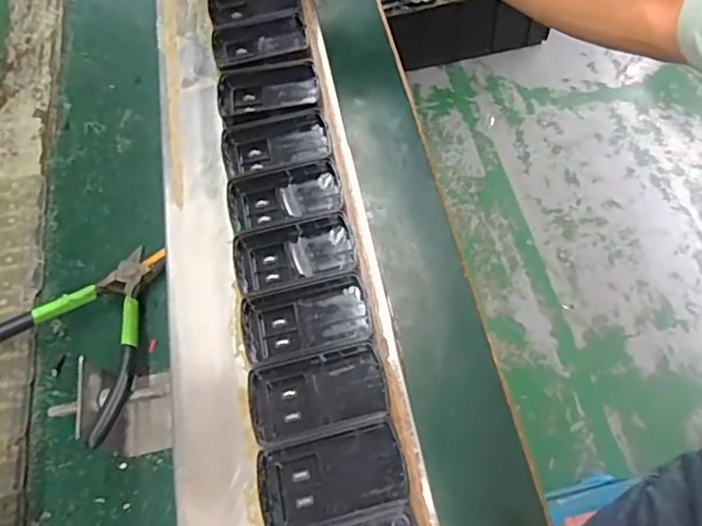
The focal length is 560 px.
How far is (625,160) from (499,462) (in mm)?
1179

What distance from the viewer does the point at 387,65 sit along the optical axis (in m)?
0.50

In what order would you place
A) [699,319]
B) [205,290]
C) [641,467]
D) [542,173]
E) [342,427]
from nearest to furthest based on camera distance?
[342,427] → [205,290] → [641,467] → [699,319] → [542,173]

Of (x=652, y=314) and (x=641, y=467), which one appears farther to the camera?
(x=652, y=314)

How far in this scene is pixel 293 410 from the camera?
302 millimetres

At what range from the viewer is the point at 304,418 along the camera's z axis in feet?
0.98

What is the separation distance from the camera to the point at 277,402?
30.5cm

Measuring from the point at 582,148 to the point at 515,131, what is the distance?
169 mm

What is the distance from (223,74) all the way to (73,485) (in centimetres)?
28.5

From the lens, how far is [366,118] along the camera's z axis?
1.512 ft

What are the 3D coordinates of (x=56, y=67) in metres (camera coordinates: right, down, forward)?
(-0.255, -0.171, 0.525)

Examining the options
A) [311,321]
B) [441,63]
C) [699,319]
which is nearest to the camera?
[311,321]

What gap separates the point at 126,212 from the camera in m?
0.44

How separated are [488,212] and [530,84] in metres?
0.42

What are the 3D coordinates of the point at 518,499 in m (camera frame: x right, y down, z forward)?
(0.104, 0.147, 0.340)

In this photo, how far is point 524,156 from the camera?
134.4 centimetres

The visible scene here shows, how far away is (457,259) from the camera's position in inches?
15.76

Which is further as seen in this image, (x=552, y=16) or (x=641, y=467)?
(x=641, y=467)

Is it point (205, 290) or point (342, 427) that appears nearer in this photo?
point (342, 427)

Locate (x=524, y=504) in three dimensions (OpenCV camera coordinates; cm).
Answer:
(10.8, 14.9, 33.9)

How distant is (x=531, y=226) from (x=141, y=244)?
3.267 feet

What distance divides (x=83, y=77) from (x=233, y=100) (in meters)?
0.18

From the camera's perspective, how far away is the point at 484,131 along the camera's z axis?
1401 mm
